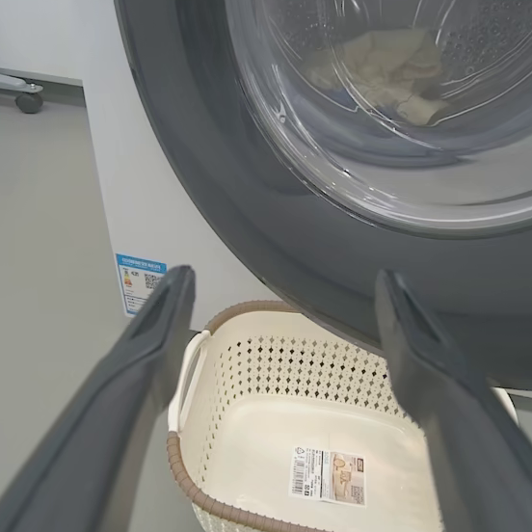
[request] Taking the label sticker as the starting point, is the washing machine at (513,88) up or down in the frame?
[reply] up
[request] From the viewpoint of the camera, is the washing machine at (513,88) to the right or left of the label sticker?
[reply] right
